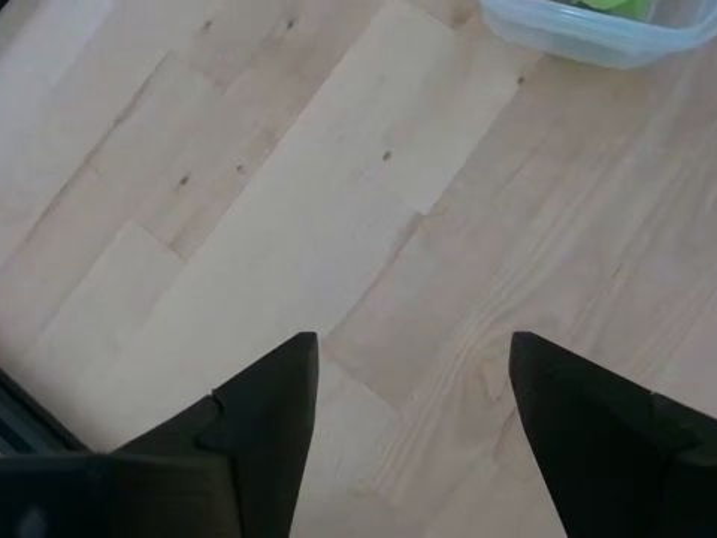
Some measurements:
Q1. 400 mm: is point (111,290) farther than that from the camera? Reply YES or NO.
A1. NO

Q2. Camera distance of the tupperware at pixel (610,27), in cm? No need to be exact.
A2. 21 cm

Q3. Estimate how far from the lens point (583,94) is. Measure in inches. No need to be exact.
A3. 10 in

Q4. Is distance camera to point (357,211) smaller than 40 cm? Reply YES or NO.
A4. YES

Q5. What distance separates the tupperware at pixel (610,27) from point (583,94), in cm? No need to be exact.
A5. 5 cm

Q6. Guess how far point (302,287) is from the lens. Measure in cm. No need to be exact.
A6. 26 cm

